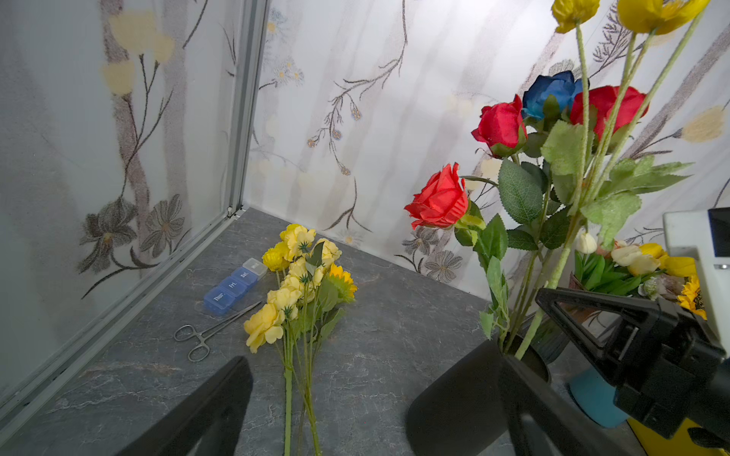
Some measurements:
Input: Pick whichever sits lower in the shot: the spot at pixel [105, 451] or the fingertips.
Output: The spot at pixel [105, 451].
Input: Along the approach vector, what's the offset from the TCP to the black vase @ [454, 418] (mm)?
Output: ~117 mm.
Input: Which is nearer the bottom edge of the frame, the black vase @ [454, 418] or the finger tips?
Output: The black vase @ [454, 418].
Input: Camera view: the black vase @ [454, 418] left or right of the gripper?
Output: Right.
